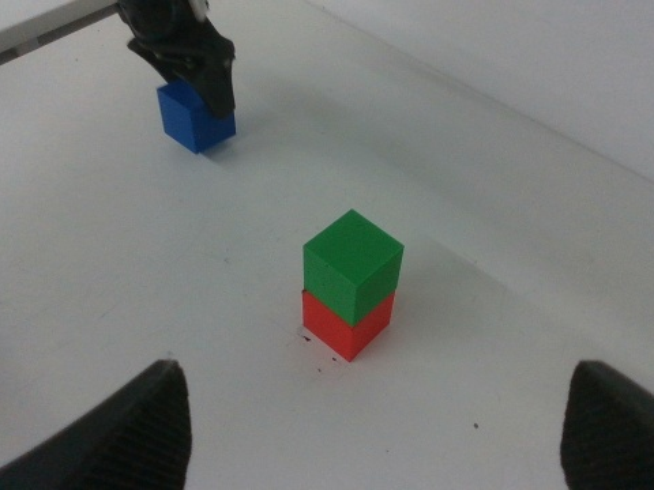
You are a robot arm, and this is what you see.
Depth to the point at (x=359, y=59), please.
29.9 inches
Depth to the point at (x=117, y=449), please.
3.4 inches
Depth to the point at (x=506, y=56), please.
25.8 inches
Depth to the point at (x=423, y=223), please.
23.2 inches
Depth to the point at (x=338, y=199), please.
23.7 inches
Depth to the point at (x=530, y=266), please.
22.2 inches
